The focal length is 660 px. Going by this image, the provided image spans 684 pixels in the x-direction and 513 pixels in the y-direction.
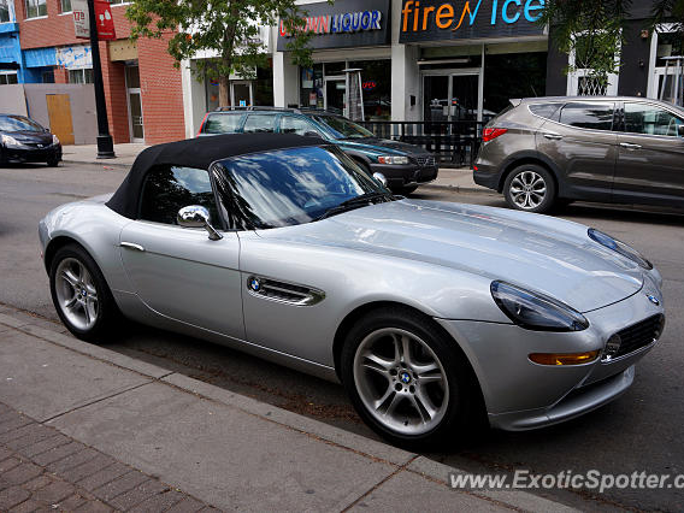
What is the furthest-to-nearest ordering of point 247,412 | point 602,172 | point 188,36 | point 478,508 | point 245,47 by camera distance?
1. point 245,47
2. point 188,36
3. point 602,172
4. point 247,412
5. point 478,508

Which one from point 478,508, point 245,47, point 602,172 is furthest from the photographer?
point 245,47

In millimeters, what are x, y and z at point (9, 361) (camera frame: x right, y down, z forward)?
(-2131, 675, 4243)

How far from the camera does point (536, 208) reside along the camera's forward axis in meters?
10.3

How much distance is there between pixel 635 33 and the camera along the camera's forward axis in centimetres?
279

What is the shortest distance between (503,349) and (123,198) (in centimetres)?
295

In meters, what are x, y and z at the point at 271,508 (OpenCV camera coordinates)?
(-0.28, 1.00, 2.61)

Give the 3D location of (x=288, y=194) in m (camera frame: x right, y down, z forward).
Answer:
(-0.33, -0.38, 4.00)

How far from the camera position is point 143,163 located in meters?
4.54

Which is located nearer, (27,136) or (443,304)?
(443,304)

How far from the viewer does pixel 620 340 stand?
2950 millimetres

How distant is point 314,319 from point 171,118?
2486cm

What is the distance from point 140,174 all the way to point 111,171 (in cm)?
1569

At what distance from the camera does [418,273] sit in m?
3.05

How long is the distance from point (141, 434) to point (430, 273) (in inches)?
63.7

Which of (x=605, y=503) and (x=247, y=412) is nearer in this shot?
(x=605, y=503)

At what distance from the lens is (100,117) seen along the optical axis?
73.8 ft

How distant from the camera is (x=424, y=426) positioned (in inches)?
121

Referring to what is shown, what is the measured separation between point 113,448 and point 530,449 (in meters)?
2.01

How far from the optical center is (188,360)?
4603mm

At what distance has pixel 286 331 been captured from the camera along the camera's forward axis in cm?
352

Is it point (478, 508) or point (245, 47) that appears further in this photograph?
point (245, 47)

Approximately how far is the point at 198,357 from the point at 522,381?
2.58 metres
